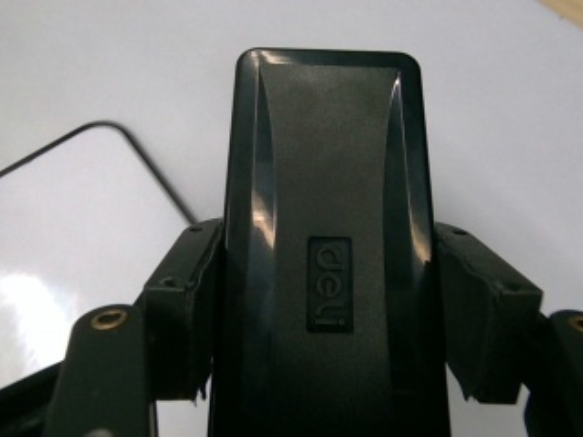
Q: Could you work out the distance between the black rectangular eraser at <323, 228> and point <50, 46>? Measure in centimetres. Reply in plain English.
A: It's about 25.0cm.
Q: How far away does point <188, 328> sit from the point where this was shot? Measure in centimetres. Reply in plain English.
A: About 6.2cm.
Q: What depth does the camera see the black rectangular eraser at <323, 228> at? Measure in centimetres. Reply in plain English.
A: Close to 7.9cm.
Q: If you stretched a string from point <4, 337> straight to point <168, 144>, how long would it be? Measure in centimetres. Reply in plain English.
A: 11.5cm or so.
Q: What's the 3D distance point <498, 19> to point <354, 365>? Measure in centimetres. Reply in plain English.
A: Roughly 25.7cm in a straight line.
Q: Of point <50, 46> and point <354, 365>, which lies nearer to the camera? Reply in plain English.
A: Point <354, 365>, I think.
Q: Estimate the true distance between point <188, 328> and point <31, 153>. Measure in centimetres. Reply in plain English.
A: approx 19.3cm
Q: Depth reading at point <498, 19>? Measure in centimetres. Reply in plain English.
A: Somewhere near 24.5cm.
